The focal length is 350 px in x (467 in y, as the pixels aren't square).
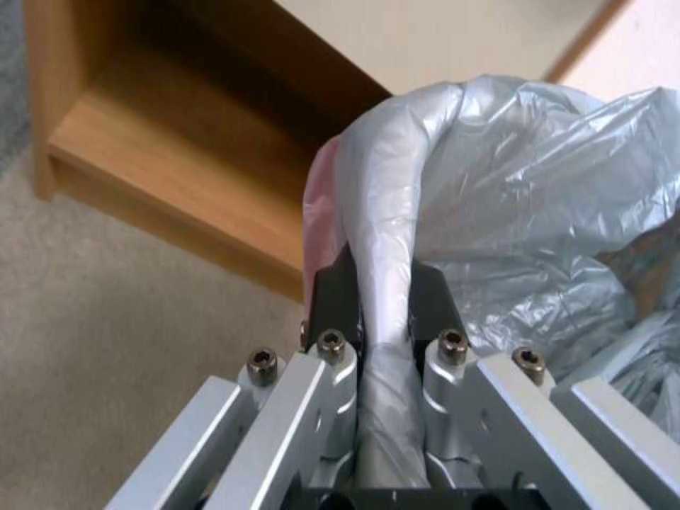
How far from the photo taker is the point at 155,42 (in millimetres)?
475

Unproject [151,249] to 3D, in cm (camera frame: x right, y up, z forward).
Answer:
(-22.8, 0.4, 41.8)

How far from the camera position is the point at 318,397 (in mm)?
82

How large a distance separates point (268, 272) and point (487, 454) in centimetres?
40.1

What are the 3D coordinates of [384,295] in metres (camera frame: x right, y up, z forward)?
(0.014, -0.009, 0.107)

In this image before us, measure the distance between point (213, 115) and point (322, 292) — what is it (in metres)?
0.427

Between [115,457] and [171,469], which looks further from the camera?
[115,457]

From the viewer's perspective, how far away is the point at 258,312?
0.460 metres

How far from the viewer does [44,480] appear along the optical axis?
0.284m

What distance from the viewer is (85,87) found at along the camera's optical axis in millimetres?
378

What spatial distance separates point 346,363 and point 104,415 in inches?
13.15

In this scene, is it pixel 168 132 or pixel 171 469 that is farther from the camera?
pixel 168 132

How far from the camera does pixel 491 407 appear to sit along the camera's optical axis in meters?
0.077

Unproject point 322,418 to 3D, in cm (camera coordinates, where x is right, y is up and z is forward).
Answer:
(-0.4, -3.0, 8.5)

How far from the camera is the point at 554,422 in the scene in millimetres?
67

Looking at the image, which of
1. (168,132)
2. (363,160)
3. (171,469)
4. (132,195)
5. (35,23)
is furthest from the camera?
(168,132)

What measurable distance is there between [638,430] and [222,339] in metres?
0.406

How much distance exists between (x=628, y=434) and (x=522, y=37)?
0.255 metres

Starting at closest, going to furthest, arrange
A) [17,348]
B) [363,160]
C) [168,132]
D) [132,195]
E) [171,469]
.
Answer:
[171,469] < [363,160] < [17,348] < [132,195] < [168,132]

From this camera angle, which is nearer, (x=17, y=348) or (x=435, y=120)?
(x=435, y=120)

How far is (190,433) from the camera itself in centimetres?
7.3

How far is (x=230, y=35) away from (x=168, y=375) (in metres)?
0.412

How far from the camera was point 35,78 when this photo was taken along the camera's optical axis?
296 millimetres
